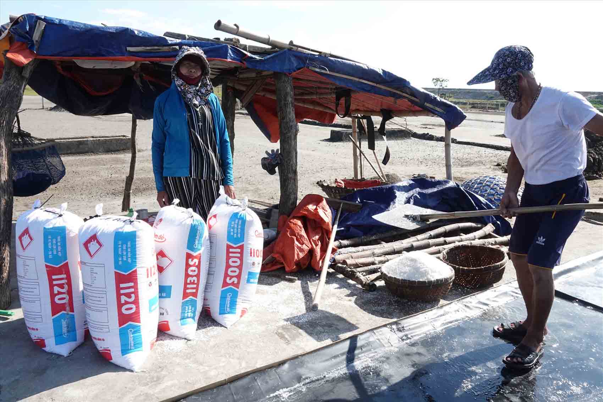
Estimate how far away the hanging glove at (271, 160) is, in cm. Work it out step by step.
Opposite edges: (271, 149), (271, 175)
Actual size: about 26.5 cm
Size in the image = 175 - 149 = 26 px
Focal length: about 450 px
Distance = focal length * actual size / size in the image = 450 * 26.5 / 26 = 458.7 cm
